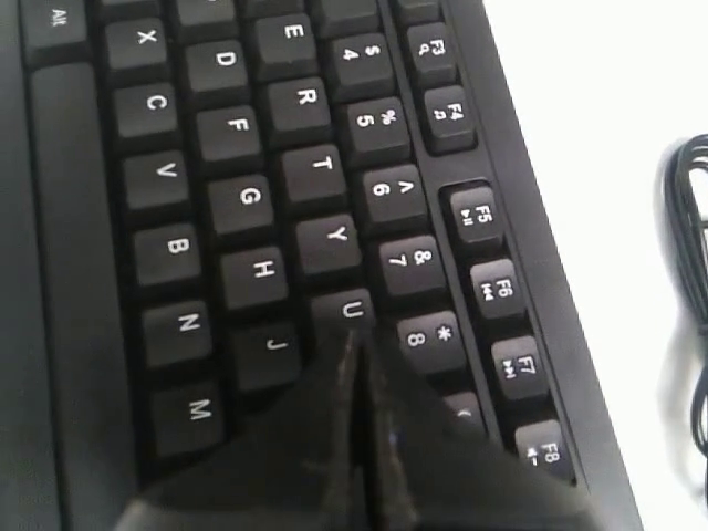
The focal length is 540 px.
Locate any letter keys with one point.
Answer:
[256, 199]
